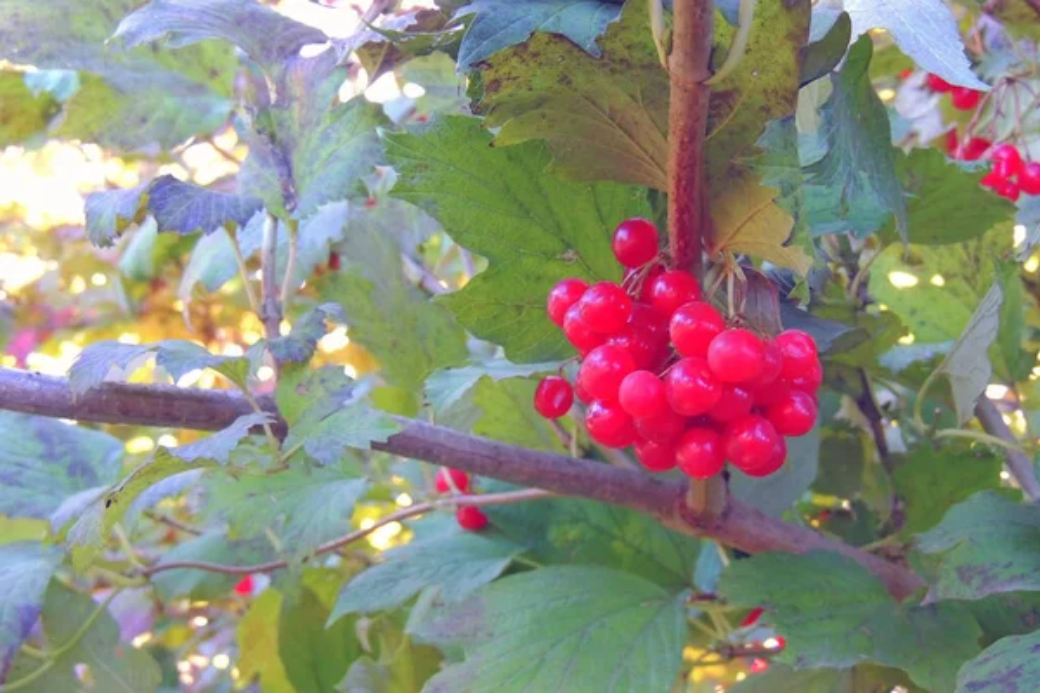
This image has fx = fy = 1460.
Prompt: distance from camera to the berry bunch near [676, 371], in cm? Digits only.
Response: 24.9

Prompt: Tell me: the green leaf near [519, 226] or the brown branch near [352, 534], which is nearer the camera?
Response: green leaf

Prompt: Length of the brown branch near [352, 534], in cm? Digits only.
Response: 9.5

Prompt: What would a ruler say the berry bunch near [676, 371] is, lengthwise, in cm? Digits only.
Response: 5.1

